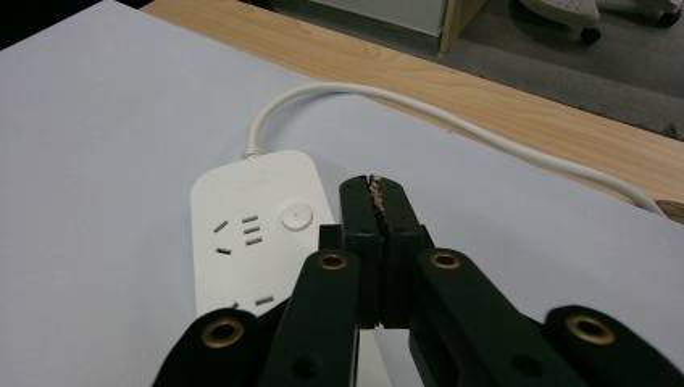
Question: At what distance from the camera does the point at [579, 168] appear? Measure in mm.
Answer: 210 mm

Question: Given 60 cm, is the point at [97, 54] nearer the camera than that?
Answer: Yes

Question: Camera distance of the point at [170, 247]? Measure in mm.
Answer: 197 mm

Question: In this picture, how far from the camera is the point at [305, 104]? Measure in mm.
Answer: 265 mm

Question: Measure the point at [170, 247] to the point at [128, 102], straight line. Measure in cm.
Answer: 15.2 cm

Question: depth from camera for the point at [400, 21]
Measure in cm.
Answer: 140.7 cm

